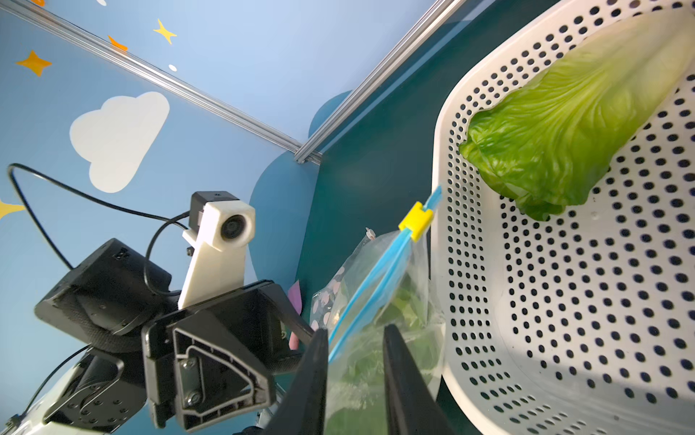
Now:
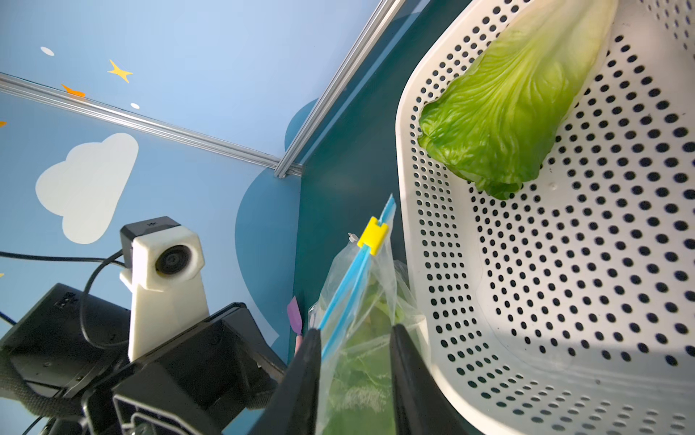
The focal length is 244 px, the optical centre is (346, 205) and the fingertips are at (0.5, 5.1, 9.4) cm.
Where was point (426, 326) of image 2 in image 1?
[444, 330]
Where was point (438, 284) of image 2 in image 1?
[459, 292]
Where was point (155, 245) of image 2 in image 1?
[225, 210]
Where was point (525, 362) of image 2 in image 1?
[538, 385]
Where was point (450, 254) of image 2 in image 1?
[473, 265]
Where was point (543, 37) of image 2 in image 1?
[617, 62]
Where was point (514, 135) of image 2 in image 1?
[569, 156]
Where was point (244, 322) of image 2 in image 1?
[277, 293]
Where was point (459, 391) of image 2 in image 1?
[472, 400]
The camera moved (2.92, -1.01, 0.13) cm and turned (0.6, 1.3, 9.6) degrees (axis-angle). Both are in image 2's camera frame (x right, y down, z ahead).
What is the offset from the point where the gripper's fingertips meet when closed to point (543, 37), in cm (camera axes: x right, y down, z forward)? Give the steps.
Match in image 1: (617, 62)
Lens distortion: small
Without the rotation = (617, 62) rotated by (-0.6, -1.3, -9.6) degrees = (577, 27)
Parallax in x = 577 − 543 = 34 px
Pixels from centre = 577 − 346 = 231 px
Depth = (focal length × move right − pixels from centre × move ahead) ÷ parallax = (244 × 2.92 − 231 × 0.13) ÷ 34 = (712.48 − 30.03) ÷ 34 = 682.45 ÷ 34 = 20.1 cm
Right of the camera ≈ 16.3 cm
Down from the camera ≈ -12.9 cm
From the fingertips = (right, down, depth) − fingertips = (16.3, -12.9, 20.1) − (0.5, 5.1, 9.4) = (15.8, -18.0, 10.7) cm
Between the fingers? no
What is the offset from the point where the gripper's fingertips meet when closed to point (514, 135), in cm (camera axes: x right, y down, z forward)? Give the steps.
Match in image 1: (569, 156)
Lens distortion: small
Without the rotation = (569, 156) rotated by (-0.6, -1.3, -9.6) degrees = (548, 124)
Parallax in x = 548 − 514 = 34 px
Pixels from centre = 548 − 346 = 202 px
Depth = (focal length × move right − pixels from centre × move ahead) ÷ parallax = (244 × 2.92 − 202 × 0.13) ÷ 34 = (712.48 − 26.26) ÷ 34 = 686.22 ÷ 34 = 20.2 cm
Right of the camera ≈ 13.9 cm
Down from the camera ≈ -5.4 cm
From the fingertips = (right, down, depth) − fingertips = (13.9, -5.4, 20.2) − (0.5, 5.1, 9.4) = (13.4, -10.5, 10.8) cm
Between the fingers? no
